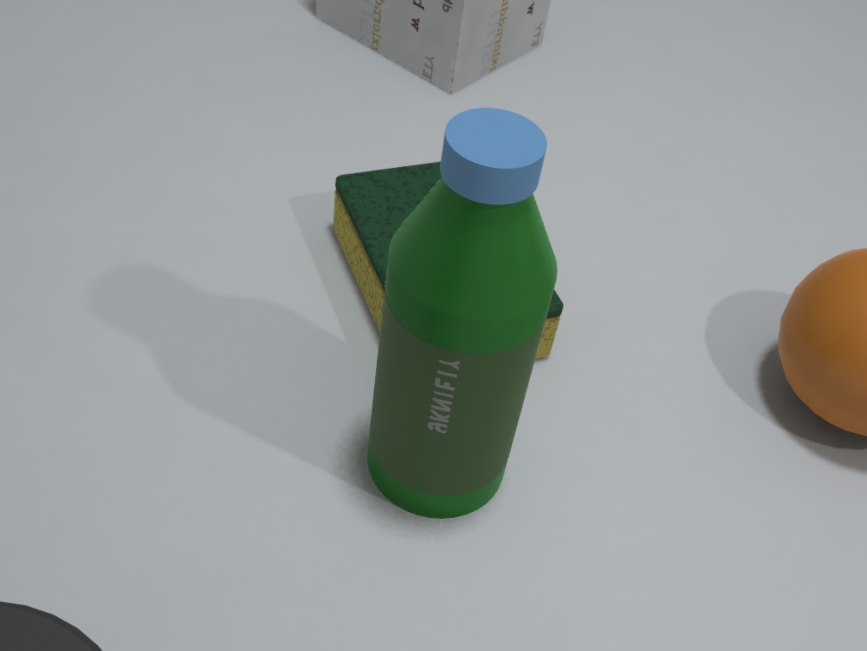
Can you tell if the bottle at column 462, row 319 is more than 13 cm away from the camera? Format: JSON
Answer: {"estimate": true}
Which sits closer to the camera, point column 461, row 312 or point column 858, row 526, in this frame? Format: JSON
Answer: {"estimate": "point column 461, row 312"}
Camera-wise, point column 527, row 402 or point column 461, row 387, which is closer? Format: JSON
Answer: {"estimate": "point column 461, row 387"}
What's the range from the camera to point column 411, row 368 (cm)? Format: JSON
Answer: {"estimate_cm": 33.2}
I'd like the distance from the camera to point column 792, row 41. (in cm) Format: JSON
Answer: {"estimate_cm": 68.3}
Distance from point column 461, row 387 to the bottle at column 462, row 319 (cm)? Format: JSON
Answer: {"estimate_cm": 3.1}
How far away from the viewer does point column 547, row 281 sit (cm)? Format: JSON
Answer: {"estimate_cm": 31.7}
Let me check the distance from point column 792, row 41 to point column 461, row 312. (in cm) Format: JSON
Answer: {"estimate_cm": 48.1}
